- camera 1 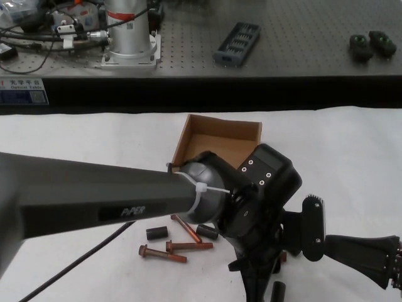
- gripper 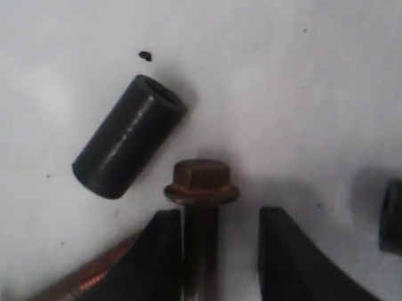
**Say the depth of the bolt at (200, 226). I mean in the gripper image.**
0.11 m

